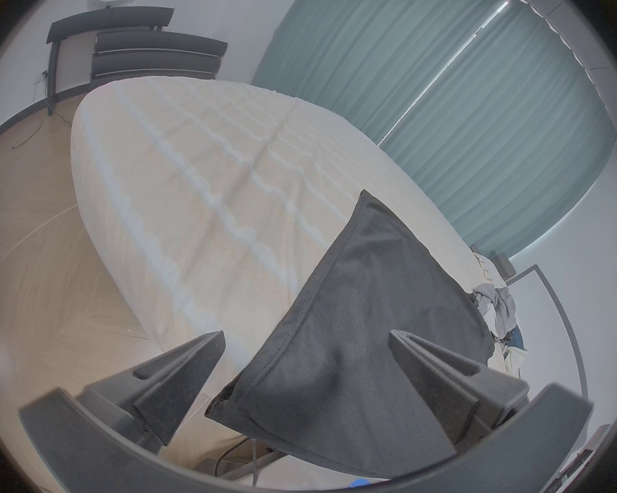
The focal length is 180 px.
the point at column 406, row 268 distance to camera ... 27.2 cm
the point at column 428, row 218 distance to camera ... 66.2 cm
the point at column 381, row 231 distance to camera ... 29.6 cm
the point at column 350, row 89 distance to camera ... 125.9 cm
